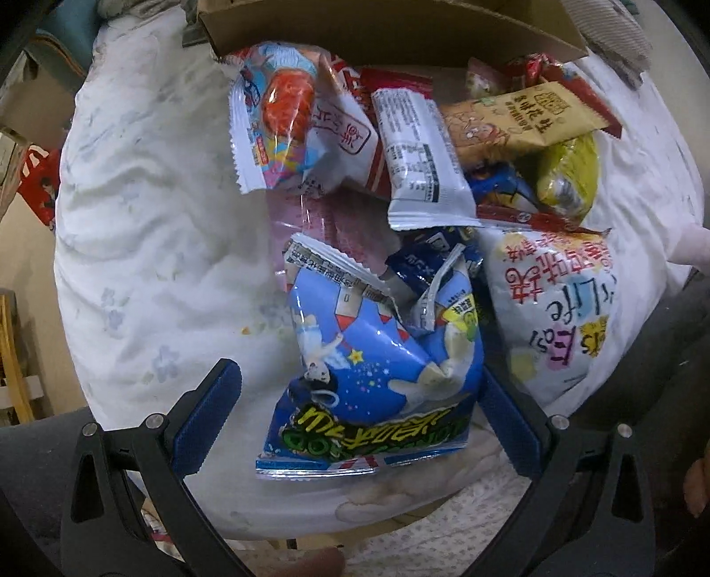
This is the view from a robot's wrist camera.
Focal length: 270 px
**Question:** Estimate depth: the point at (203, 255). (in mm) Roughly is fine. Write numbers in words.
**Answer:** one hundred thirty-six millimetres

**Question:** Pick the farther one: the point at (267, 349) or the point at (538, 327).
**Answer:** the point at (267, 349)

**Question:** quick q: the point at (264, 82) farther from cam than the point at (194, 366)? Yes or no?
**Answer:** no

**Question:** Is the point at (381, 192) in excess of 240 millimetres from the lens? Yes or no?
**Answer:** no

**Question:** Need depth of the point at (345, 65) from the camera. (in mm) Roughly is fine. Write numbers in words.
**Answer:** one hundred eighteen millimetres

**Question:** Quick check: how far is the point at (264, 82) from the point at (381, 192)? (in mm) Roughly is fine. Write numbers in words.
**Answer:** seventy-two millimetres

